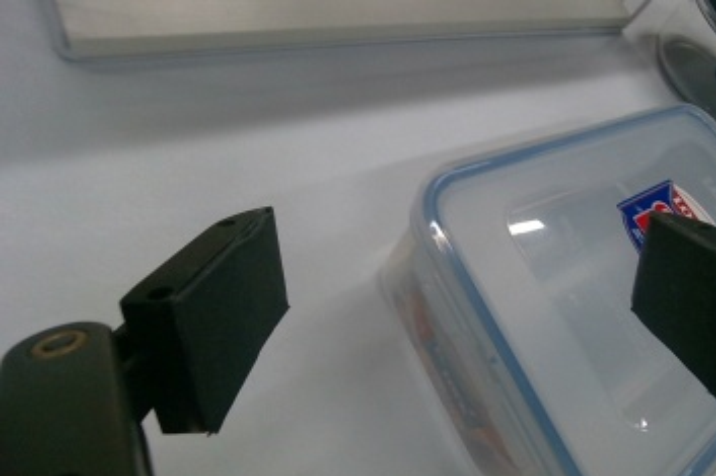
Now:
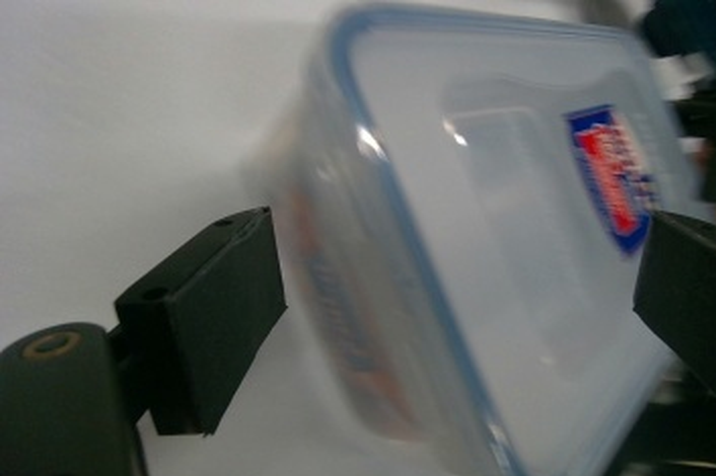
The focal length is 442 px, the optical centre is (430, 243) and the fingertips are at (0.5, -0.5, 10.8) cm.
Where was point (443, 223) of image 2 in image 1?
[515, 309]
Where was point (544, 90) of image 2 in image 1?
[597, 187]
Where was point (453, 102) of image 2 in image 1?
[514, 217]
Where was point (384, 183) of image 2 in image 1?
[463, 282]
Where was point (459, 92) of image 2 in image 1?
[518, 209]
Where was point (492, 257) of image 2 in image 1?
[562, 334]
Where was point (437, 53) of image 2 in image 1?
[504, 188]
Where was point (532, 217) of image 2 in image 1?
[596, 297]
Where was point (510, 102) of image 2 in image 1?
[563, 205]
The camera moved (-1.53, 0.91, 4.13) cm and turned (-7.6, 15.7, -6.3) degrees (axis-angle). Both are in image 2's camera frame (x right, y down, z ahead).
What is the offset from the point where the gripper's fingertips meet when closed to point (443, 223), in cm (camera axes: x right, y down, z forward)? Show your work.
In image 1: (515, 309)
Lens distortion: small
With the camera's turn undone = (515, 309) rotated by (7.6, -15.7, 6.3) degrees = (388, 251)
Shift in x = 388 - 443 = -55 px
Pixels from centre = 388 - 430 = -42 px
Depth = (focal length * move right - pixels from centre * move ahead) / shift = (442 * (-1.53) - (-42) * 4.13) / (-55) = (-676.26 - (-173.46)) / (-55) = -502.8 / (-55) = 9.1 cm
Right of the camera = (x - centre x) * depth / focal length = (443 - 430) * 9.1 / 442 = 0.3 cm
Down from the camera = (y - centre y) * depth / focal length = (223 - 243) * 9.1 / 442 = -0.4 cm
Offset = (right, down, depth) - fingertips = (0.3, -0.4, 9.1) - (0.5, -0.5, 10.8) = (-0.2, 0.1, -1.7) cm
Is that point where the fingertips would close? yes
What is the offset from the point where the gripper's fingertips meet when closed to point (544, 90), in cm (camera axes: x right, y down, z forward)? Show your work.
In image 1: (597, 187)
Lens distortion: small
With the camera's turn undone = (597, 187) rotated by (7.6, -15.7, 6.3) degrees = (479, 143)
Shift in x = 479 - 544 = -65 px
Pixels from centre = 479 - 430 = 49 px
Depth = (focal length * move right - pixels from centre * move ahead) / shift = (442 * (-1.53) - 49 * 4.13) / (-65) = (-676.26 - 202.37) / (-65) = -878.63 / (-65) = 13.5 cm
Right of the camera = (x - centre x) * depth / focal length = (544 - 430) * 13.5 / 442 = 3.5 cm
Down from the camera = (y - centre y) * depth / focal length = (90 - 243) * 13.5 / 442 = -4.7 cm
Offset = (right, down, depth) - fingertips = (3.5, -4.7, 13.5) - (0.5, -0.5, 10.8) = (3.0, -4.2, 2.7) cm
Is that point where the fingertips would close? no
